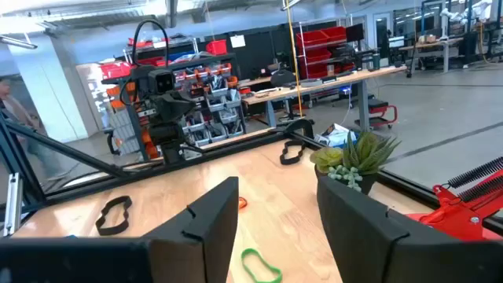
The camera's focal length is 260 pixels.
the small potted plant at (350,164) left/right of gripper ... Right
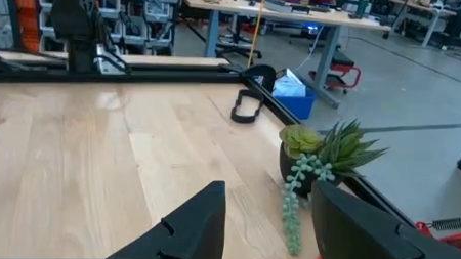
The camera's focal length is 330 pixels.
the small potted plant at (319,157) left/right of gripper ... Right
